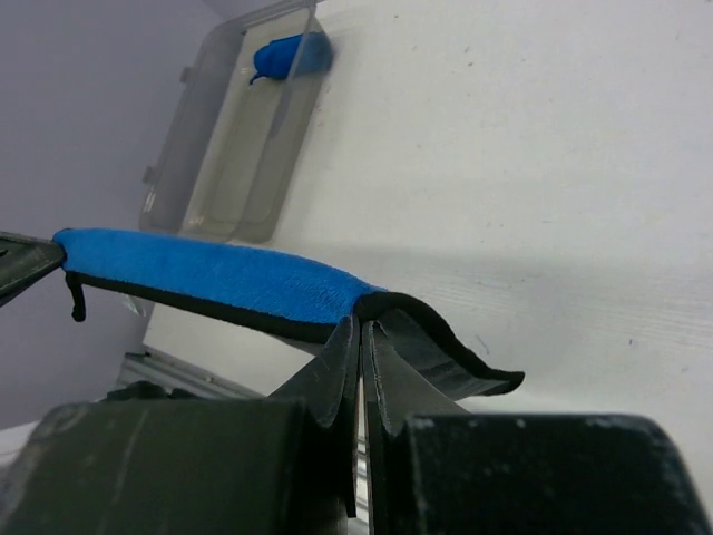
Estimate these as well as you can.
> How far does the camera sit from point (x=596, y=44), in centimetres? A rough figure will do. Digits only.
48
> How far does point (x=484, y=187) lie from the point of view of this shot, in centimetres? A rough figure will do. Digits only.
51
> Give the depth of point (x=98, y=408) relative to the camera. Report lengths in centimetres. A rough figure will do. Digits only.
3
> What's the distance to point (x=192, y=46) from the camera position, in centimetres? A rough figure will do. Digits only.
89
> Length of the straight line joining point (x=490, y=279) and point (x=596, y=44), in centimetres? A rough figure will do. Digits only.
28
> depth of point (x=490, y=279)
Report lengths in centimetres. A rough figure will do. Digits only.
47
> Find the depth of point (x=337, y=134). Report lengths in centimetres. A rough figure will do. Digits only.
68
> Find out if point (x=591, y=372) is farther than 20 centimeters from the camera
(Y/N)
Y
